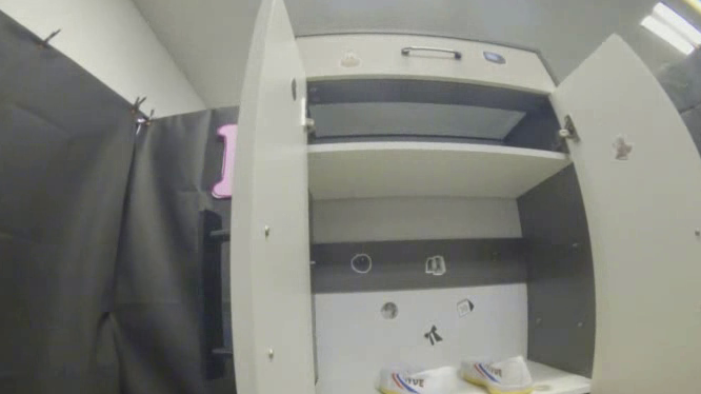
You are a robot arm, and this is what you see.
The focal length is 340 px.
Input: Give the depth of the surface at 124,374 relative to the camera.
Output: 773 mm
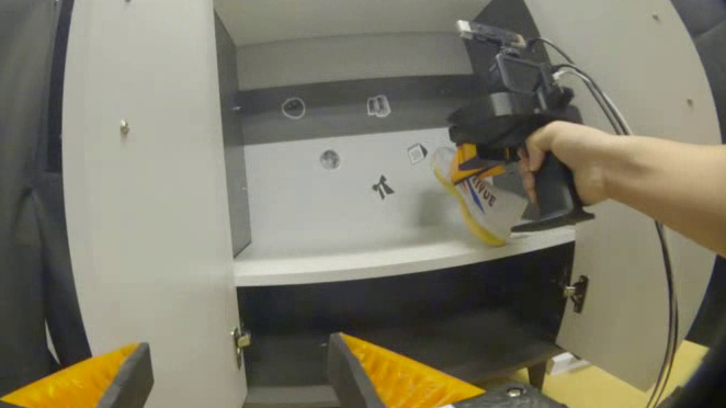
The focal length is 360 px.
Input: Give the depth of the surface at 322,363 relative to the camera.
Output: 455 mm
